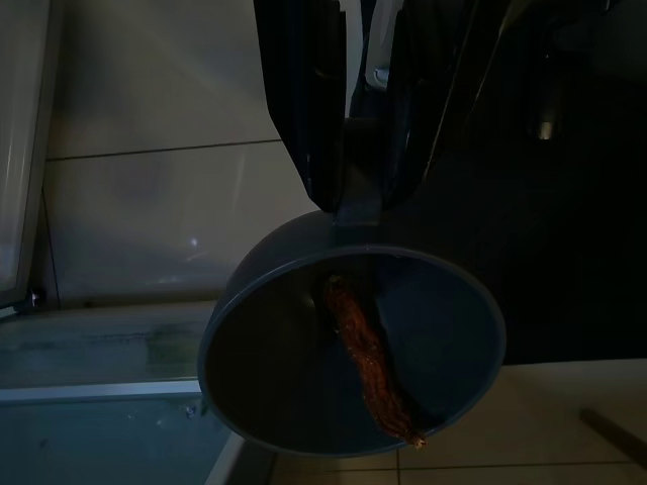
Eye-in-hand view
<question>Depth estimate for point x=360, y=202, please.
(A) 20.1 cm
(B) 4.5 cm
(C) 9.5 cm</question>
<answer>(C) 9.5 cm</answer>
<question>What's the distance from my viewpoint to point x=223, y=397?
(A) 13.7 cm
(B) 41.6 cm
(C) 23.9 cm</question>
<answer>(A) 13.7 cm</answer>
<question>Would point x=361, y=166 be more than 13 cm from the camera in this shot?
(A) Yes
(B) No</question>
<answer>(B) No</answer>
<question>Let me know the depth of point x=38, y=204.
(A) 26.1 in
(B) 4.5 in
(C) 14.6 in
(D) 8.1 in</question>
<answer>(A) 26.1 in</answer>
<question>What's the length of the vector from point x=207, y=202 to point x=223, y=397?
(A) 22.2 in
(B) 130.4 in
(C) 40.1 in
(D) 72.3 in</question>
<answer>(A) 22.2 in</answer>
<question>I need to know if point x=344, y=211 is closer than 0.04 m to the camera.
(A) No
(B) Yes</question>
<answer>(A) No</answer>
